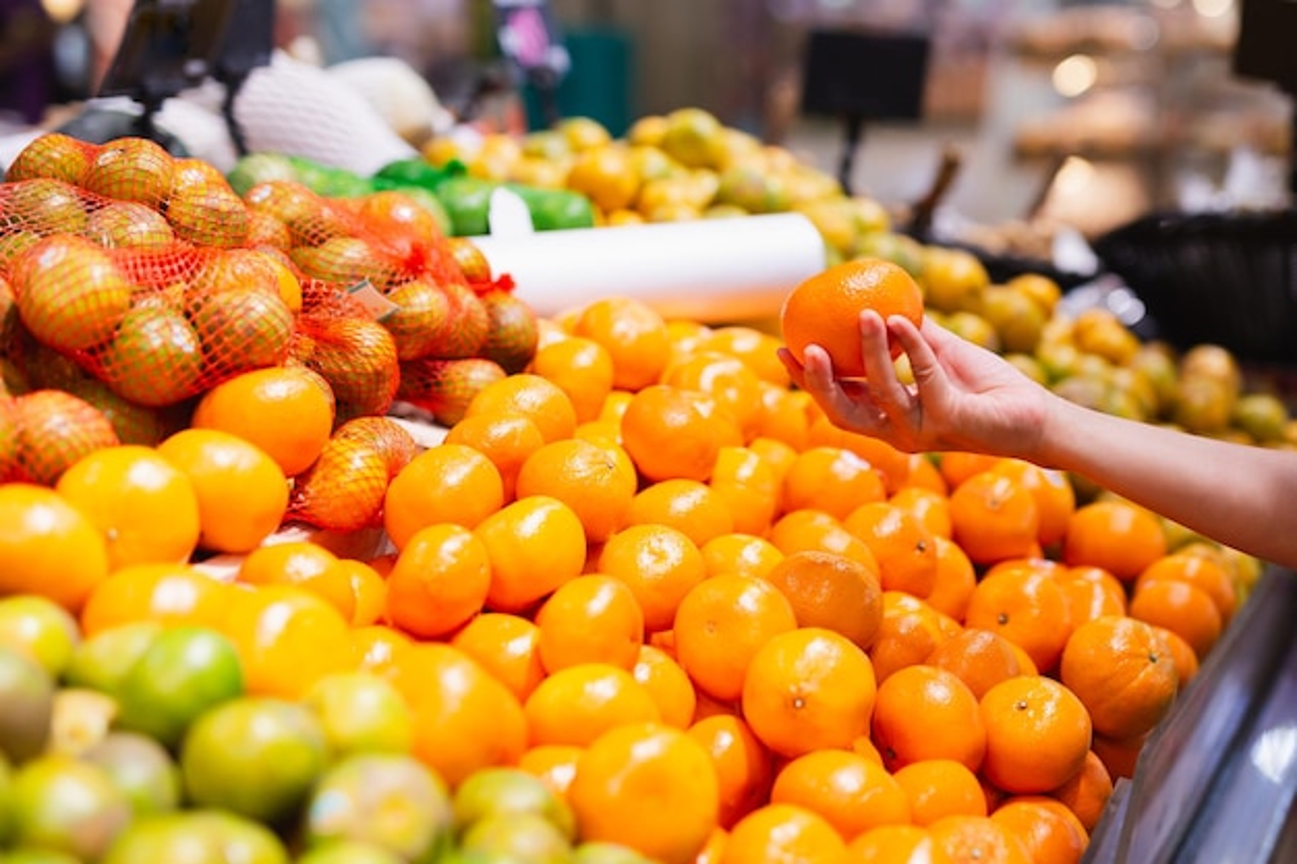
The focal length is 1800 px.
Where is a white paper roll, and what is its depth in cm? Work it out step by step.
Position in the image: (664, 264)
Opposite edges: (494, 268), (821, 264)
Size in pixels = √((821 − 494)² + (268 − 264)²) = 327 px
Physical size ≈ 23.0 cm
Depth = focal length × physical size ÷ size in pixels = 1800 × 23.0 ÷ 327 = 126.6 cm
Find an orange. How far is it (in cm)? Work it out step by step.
Position in the image: (844, 307)
Opposite edges: (784, 336), (916, 282)
Size in pixels = √((916 − 784)² + (336 − 282)²) = 143 px
Physical size ≈ 7.2 cm
Depth = focal length × physical size ÷ size in pixels = 1800 × 7.2 ÷ 143 = 90.6 cm
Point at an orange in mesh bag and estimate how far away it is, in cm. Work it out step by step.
Position in the image: (353, 475)
Opposite edges: (307, 523), (400, 425)
Size in pixels = √((400 − 307)² + (523 − 425)²) = 135 px
Physical size ≈ 6.7 cm
Depth = focal length × physical size ÷ size in pixels = 1800 × 6.7 ÷ 135 = 89.3 cm
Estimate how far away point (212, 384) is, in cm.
87.3
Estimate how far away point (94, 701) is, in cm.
68.7
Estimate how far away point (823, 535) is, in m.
0.975
